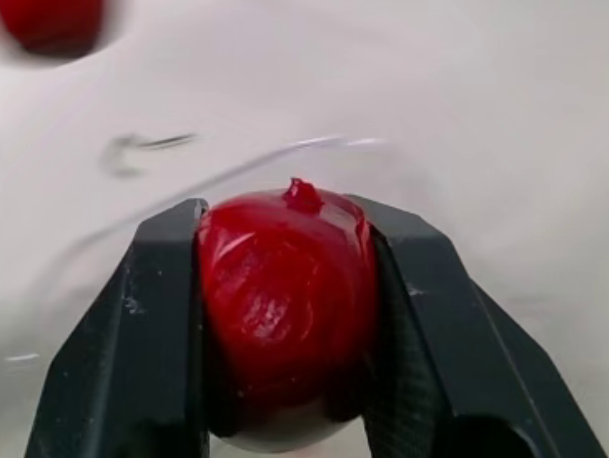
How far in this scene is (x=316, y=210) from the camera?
7.7 centimetres

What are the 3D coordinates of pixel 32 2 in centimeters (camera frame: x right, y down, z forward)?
(-4.3, -3.6, 9.6)

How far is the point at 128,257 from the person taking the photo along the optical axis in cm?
7.1

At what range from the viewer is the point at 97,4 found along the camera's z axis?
101 mm

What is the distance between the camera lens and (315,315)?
69 mm

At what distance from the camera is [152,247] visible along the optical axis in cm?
7.2

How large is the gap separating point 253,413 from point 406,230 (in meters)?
0.03

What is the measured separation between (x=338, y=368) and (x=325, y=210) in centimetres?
1.8

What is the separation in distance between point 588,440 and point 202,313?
38mm

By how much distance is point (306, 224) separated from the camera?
0.07m

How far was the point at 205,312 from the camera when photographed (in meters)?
0.07

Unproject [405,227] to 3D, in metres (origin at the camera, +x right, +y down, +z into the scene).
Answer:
(0.012, 0.000, 0.080)

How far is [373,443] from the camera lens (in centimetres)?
8.0

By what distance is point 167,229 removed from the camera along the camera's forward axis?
76 mm

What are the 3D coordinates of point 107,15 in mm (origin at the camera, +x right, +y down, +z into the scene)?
(-33, -36, 104)

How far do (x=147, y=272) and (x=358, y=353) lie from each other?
2.4 cm

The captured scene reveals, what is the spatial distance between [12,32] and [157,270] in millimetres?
57
